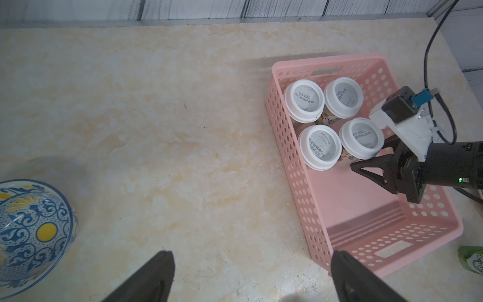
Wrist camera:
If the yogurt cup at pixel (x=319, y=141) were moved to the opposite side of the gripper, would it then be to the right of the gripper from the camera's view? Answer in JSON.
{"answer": "no"}
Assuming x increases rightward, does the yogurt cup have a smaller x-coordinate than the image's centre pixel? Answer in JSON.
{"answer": "no"}
